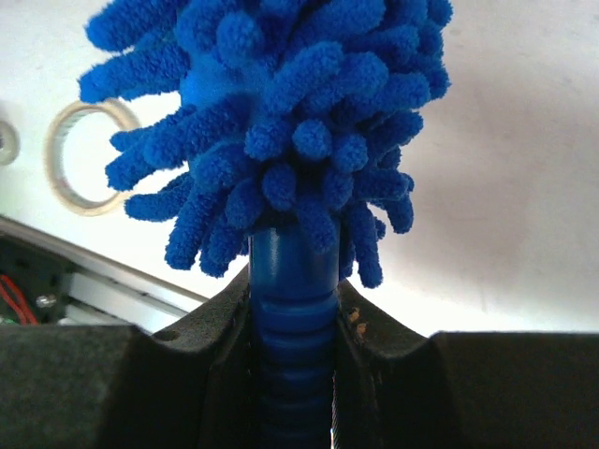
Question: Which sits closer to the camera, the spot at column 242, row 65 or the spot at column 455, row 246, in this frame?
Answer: It's the spot at column 242, row 65.

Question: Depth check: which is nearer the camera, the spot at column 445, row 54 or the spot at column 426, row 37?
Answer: That would be the spot at column 426, row 37.

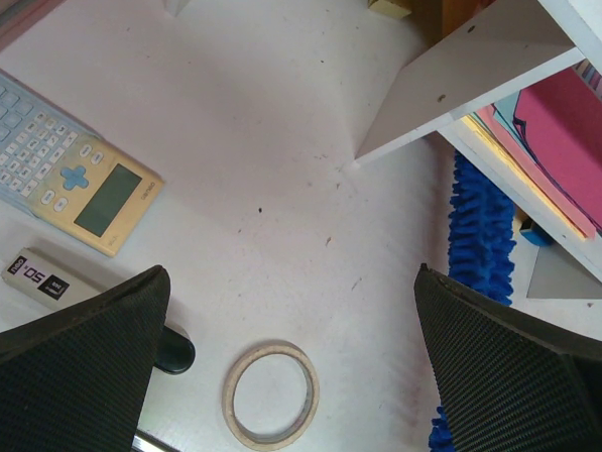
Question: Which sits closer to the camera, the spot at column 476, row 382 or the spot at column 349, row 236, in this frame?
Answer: It's the spot at column 476, row 382.

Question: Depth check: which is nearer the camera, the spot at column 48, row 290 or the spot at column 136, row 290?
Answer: That would be the spot at column 136, row 290.

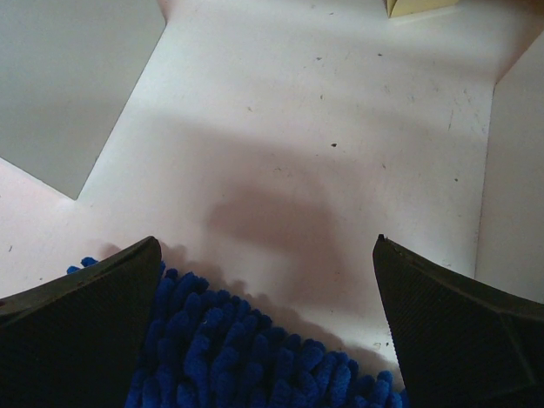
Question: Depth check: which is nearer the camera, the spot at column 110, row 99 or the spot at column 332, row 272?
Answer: That would be the spot at column 332, row 272.

